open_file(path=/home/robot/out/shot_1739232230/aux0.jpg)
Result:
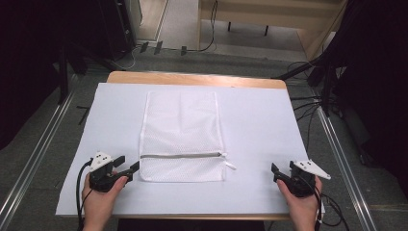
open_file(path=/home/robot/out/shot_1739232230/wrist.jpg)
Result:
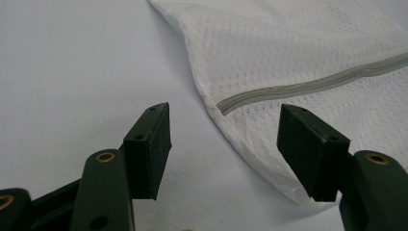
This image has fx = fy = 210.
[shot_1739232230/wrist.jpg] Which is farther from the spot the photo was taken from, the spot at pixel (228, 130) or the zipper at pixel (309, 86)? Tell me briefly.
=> Farther: the zipper at pixel (309, 86)
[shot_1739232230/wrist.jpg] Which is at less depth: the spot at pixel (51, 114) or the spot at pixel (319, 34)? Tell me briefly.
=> The spot at pixel (51, 114), by the look of it.
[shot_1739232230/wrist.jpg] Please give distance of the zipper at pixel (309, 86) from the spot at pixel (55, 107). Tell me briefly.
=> 22.7 cm
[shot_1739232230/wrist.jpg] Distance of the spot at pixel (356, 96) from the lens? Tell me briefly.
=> Looks like 21.8 cm.
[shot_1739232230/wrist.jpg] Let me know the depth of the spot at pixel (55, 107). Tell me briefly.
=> That's 15.1 cm.
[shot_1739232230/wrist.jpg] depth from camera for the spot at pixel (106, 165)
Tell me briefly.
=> About 6.4 cm from the camera.
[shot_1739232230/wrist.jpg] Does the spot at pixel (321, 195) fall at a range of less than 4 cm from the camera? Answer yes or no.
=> no
